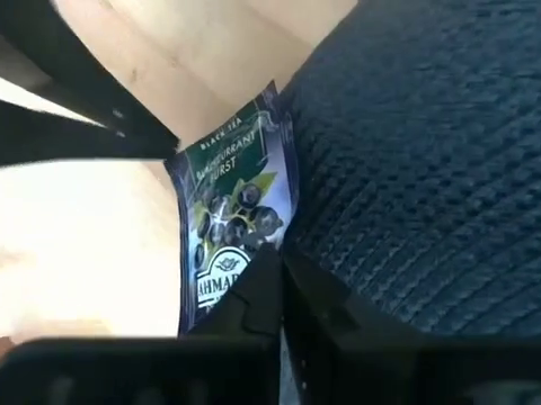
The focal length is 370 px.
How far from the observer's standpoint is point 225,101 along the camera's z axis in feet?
0.444

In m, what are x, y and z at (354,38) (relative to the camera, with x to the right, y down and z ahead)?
(0.024, -0.048, 0.109)

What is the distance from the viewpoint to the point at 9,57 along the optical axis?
93 mm

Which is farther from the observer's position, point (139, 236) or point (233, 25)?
point (139, 236)

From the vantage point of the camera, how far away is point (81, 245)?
0.192 meters

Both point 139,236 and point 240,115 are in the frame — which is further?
point 139,236

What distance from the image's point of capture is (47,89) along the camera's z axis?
0.343 feet

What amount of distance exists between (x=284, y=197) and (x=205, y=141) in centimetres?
4.5

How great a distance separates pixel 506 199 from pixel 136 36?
150 mm

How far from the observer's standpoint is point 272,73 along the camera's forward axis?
0.125m

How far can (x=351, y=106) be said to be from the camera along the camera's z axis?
0.112 m

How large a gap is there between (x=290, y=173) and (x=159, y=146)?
51mm

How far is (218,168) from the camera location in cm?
13.2

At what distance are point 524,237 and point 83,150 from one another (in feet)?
0.402

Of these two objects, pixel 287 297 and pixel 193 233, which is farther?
pixel 193 233

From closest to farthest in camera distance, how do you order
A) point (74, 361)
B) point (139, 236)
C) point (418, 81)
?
point (74, 361), point (418, 81), point (139, 236)

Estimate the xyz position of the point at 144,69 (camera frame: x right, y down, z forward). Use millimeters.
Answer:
(-55, -58, 154)

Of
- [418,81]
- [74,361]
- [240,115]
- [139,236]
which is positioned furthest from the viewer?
[139,236]

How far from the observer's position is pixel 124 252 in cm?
17.4

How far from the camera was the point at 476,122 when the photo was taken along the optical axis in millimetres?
97

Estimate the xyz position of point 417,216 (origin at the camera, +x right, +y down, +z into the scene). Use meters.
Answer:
(0.040, 0.004, 0.105)

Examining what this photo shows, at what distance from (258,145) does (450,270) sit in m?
0.067
